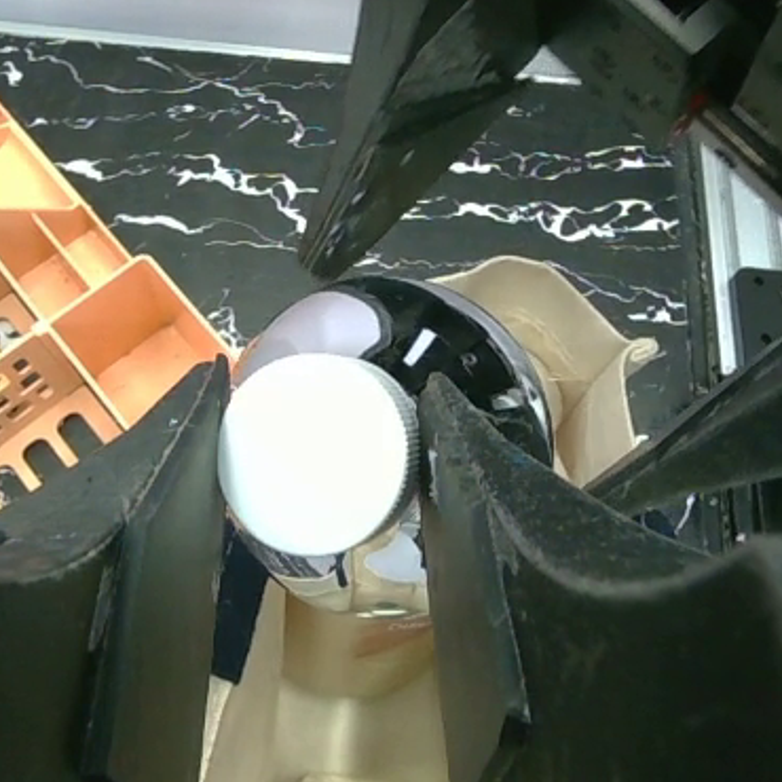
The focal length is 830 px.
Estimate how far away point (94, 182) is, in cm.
55.9
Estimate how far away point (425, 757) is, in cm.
31.2
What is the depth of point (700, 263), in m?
0.542
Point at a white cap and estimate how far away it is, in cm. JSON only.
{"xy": [318, 455], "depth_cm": 12.3}
